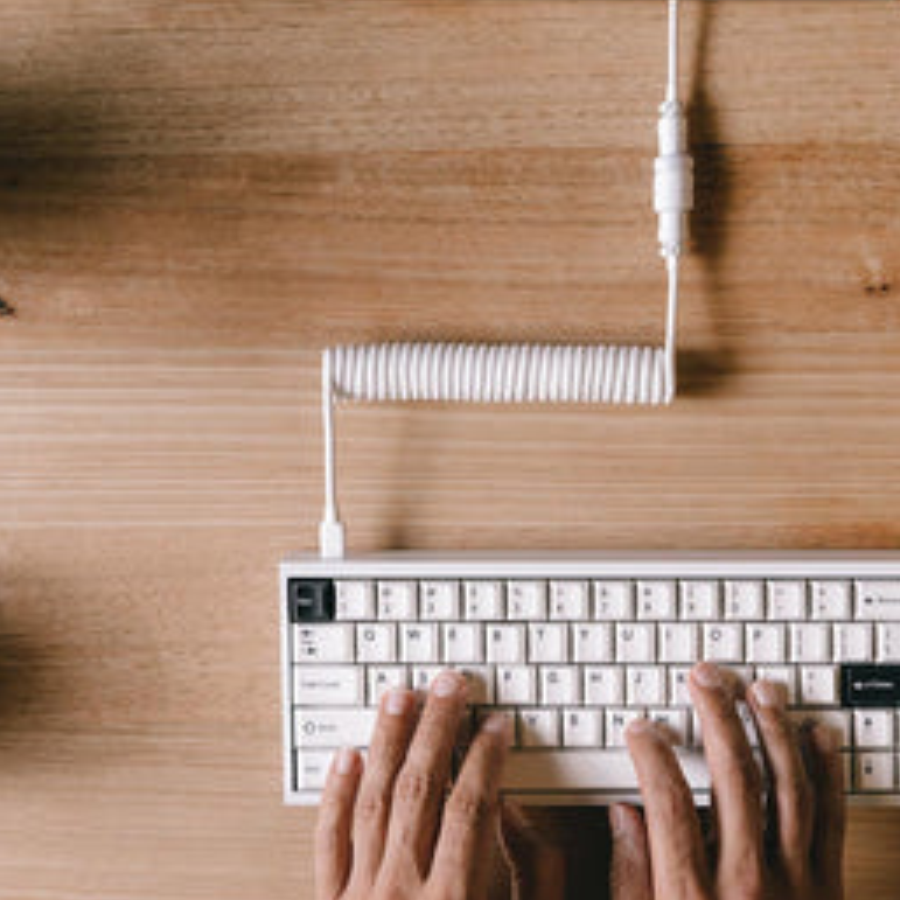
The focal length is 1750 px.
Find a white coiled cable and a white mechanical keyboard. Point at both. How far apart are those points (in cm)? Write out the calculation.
White coiled cable: pixel (523, 358), depth ≈ 77.8 cm
White mechanical keyboard: pixel (625, 656), depth ≈ 78.2 cm
Offset across the image ≈ 14.0 cm
Depth offset = 78.2 - 77.8 = 0.4 cm
Total distance = √(offset across the image² + depth offset²) = √(14.0² + 0.4²) = 14.0 cm
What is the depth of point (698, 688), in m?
0.775
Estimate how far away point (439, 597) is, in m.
0.776
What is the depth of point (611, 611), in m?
0.778
